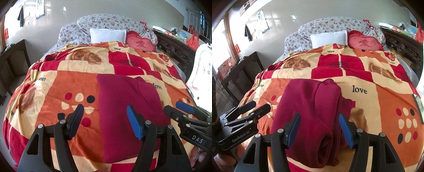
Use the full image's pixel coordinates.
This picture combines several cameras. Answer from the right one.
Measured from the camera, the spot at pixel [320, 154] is 0.125 m away.
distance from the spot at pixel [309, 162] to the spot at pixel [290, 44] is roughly 1.126 m
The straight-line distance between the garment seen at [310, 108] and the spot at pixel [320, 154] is 0.105 m.
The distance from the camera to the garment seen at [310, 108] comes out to 0.190 m.
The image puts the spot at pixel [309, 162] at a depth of 0.103 m.
